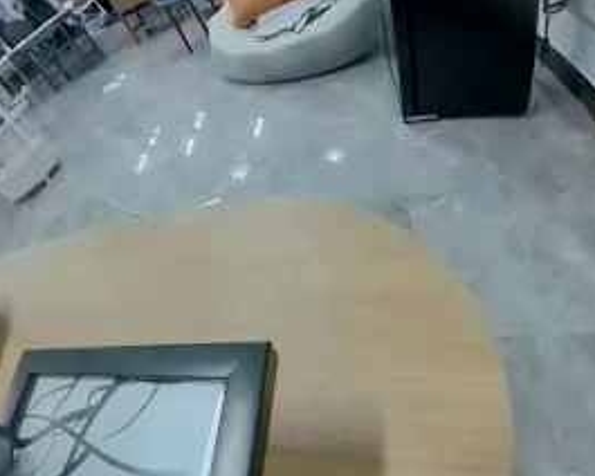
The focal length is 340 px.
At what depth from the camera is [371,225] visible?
0.269m

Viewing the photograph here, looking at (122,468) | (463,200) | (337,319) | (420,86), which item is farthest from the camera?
(420,86)

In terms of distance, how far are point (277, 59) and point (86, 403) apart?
1.581m

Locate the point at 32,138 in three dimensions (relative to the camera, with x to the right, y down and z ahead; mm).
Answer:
(-1561, -731, 1751)

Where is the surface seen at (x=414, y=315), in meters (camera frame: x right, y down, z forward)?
(0.075, 0.046, 0.211)

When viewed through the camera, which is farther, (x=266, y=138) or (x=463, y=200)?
(x=266, y=138)

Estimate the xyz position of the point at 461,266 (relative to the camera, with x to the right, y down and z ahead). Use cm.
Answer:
(36.2, 4.8, 74.7)

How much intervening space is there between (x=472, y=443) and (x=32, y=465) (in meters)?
0.224

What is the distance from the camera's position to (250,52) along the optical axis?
1.495 m

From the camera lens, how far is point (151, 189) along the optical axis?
128.4 cm

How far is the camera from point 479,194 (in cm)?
87.2

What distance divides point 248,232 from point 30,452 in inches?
9.19

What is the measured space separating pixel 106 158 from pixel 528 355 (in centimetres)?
190.2

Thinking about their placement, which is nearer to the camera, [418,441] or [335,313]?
[418,441]

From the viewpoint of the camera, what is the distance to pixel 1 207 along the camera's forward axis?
191.8 cm

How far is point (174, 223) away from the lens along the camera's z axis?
336 mm

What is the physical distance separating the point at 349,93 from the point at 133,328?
129.6 centimetres

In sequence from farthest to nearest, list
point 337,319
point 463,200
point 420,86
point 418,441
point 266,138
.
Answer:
point 266,138
point 420,86
point 463,200
point 337,319
point 418,441

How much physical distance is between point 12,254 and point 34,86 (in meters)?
4.924

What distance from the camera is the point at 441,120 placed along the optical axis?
1099 millimetres

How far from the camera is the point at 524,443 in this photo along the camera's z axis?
48.3 cm

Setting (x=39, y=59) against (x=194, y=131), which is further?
(x=39, y=59)

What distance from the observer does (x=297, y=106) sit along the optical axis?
1370 mm
